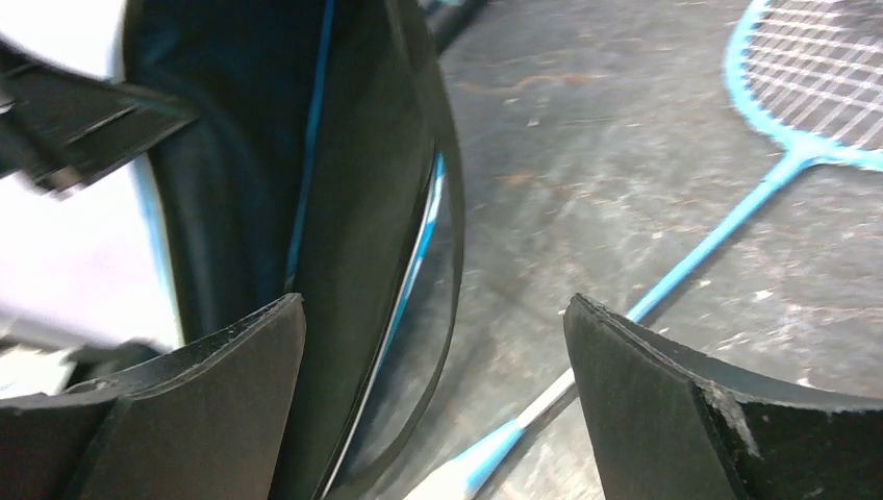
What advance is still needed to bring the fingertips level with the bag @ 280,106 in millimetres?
222 mm

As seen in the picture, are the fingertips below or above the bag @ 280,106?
Below

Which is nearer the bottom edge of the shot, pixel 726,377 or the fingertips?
Pixel 726,377

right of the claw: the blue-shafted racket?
Yes

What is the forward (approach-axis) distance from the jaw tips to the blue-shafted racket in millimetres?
166 mm

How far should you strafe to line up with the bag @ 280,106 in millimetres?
120 mm to the left

